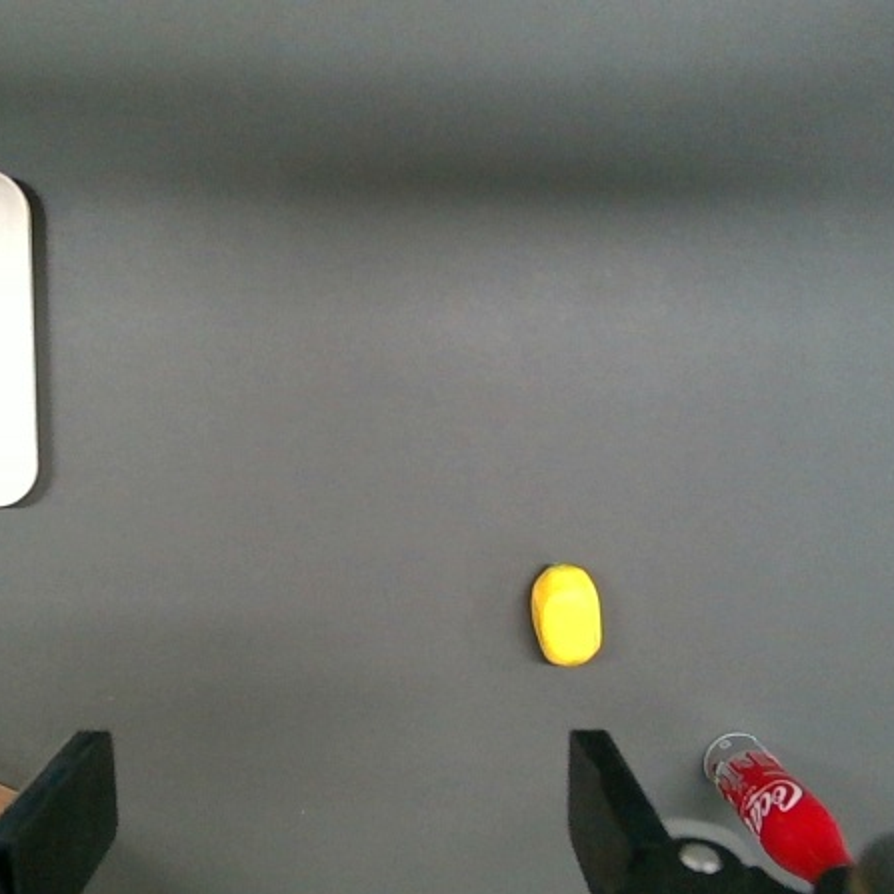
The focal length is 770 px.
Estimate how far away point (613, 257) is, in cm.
59.7
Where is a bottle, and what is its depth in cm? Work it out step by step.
Position in the image: (793, 825)
Edge pixels: (749, 827), (801, 786)
Size in pixels = √((801 − 749)² + (827 − 786)²) = 66 px
True size ≈ 4.6 cm
Distance = focal length × true size / size in pixels = 770 × 4.6 / 66 = 53.7 cm
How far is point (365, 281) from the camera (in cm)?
60.4
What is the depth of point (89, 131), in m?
0.60
